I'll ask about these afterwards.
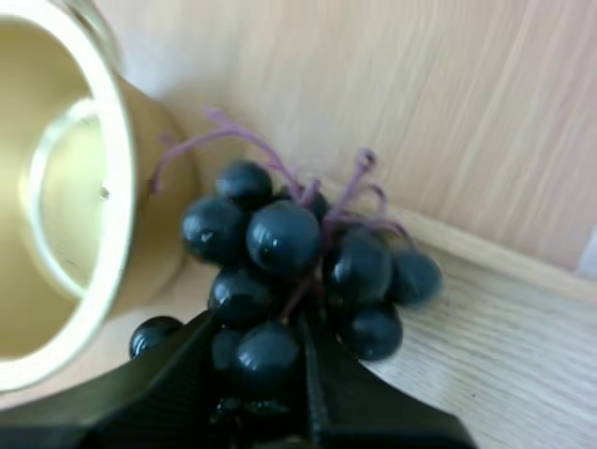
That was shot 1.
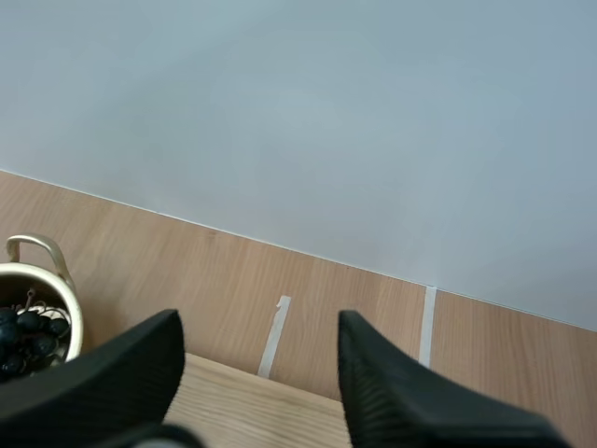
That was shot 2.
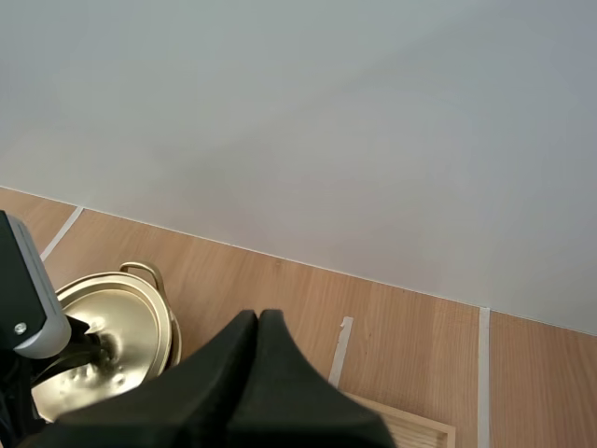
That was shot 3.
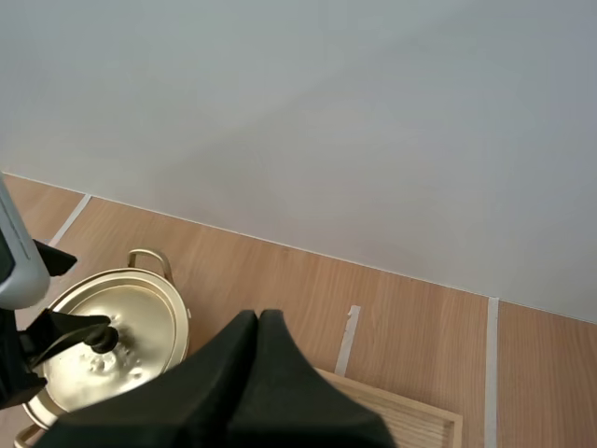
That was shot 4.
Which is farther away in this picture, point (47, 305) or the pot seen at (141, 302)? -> point (47, 305)
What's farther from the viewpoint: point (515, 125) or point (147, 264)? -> point (147, 264)
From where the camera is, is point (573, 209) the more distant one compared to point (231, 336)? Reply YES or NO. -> YES
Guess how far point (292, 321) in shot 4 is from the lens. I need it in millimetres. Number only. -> 451
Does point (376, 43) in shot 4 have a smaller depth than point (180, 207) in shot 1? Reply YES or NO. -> NO
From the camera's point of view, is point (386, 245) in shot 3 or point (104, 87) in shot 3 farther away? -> point (386, 245) in shot 3
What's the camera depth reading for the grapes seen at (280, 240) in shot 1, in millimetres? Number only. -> 101
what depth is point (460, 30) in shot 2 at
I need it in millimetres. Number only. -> 174
